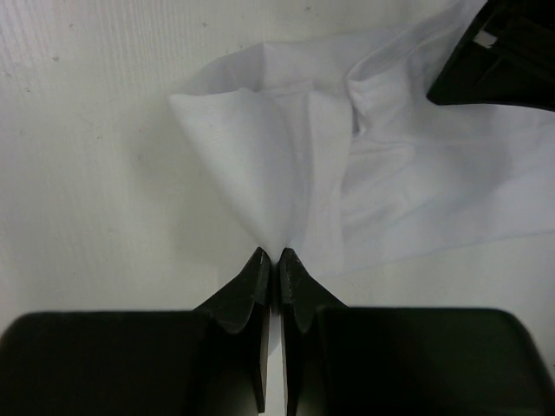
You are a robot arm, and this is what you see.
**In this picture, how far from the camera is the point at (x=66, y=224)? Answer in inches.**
I'd estimate 8.8 inches.

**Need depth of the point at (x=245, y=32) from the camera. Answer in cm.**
I'd say 21.7 centimeters.

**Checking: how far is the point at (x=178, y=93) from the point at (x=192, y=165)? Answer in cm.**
Looks like 4.8 centimeters.

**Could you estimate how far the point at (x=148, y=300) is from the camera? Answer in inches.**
It's roughly 10.0 inches from the lens.

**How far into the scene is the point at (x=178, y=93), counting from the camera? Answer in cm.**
Maybe 21.7 centimeters.

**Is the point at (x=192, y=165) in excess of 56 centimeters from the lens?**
Nope.

